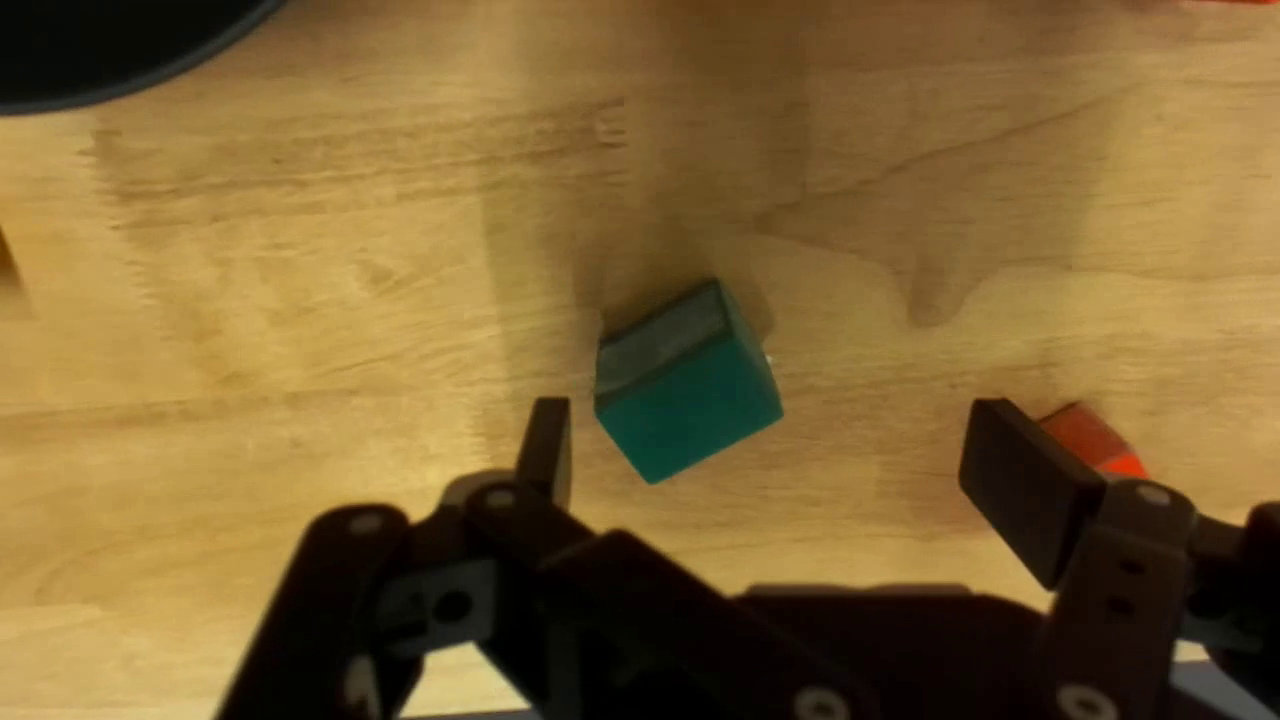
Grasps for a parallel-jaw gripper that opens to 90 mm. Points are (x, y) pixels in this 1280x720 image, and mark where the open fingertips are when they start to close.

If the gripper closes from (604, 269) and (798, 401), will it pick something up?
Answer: Yes

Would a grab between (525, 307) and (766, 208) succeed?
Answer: No

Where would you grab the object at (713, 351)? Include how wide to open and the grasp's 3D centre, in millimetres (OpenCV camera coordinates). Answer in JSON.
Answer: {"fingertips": [[579, 407], [790, 306]], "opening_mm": 65, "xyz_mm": [11, -2, 203]}

